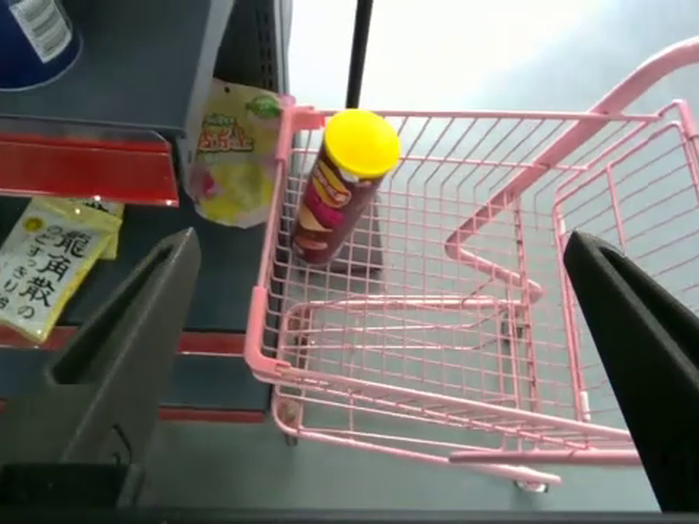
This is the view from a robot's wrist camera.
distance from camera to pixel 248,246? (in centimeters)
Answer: 70.1 cm
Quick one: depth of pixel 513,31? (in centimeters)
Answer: 171.4 cm
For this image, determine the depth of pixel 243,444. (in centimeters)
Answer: 106.4 cm
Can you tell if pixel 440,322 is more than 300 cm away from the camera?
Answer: No
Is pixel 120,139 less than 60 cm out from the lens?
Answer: Yes
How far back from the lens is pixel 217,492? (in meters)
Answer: 1.025 m
